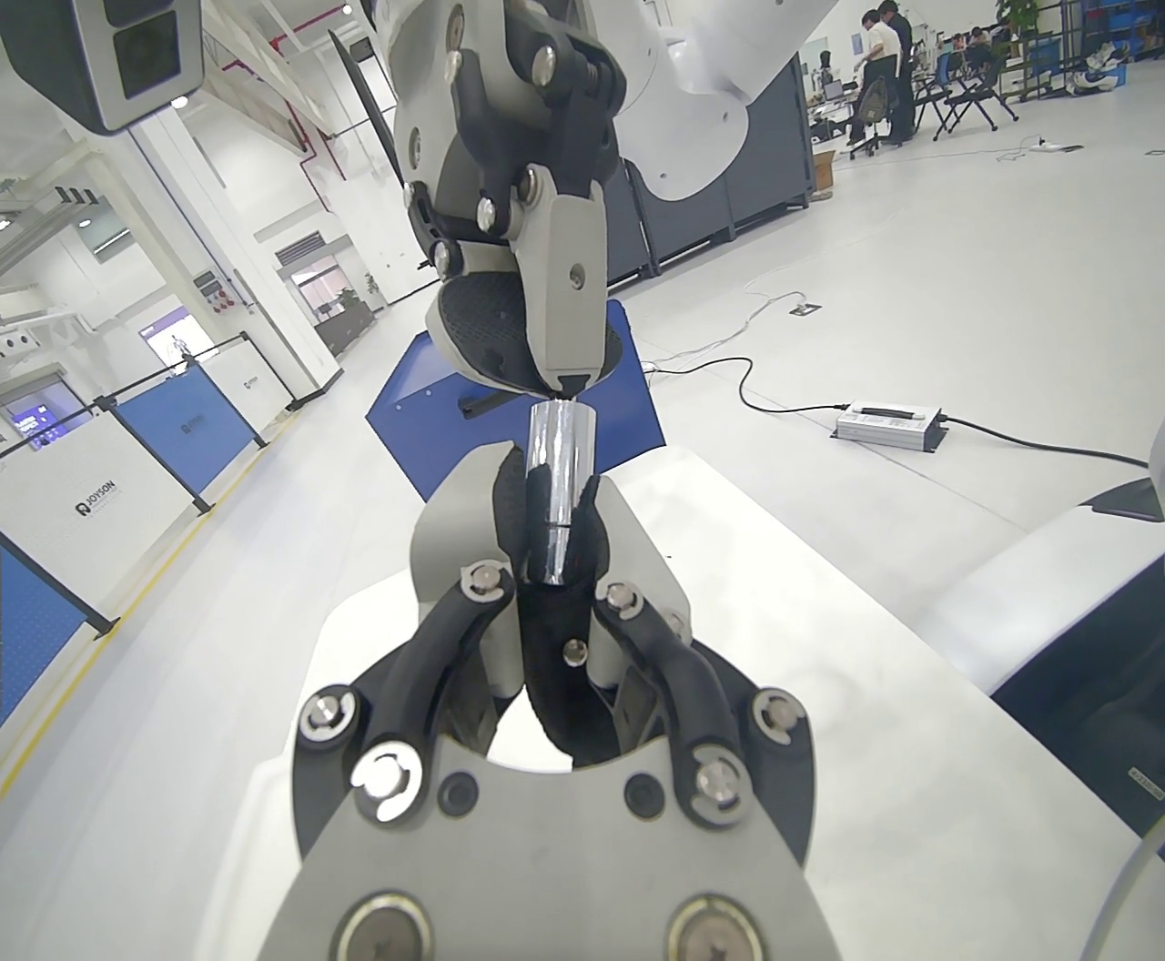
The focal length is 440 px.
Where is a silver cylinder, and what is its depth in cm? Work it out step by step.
Location: (560, 451)
Opposite edges: (555, 584), (562, 401)
Apparent size = √((562 - 555)² + (584 - 401)²) = 183 px
True size ≈ 5.0 cm
Distance from the camera = focal length × true size / apparent size = 440 × 5.0 / 183 = 12.0 cm
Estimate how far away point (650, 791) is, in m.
0.061
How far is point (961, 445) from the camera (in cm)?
120.2
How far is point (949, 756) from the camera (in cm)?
24.8
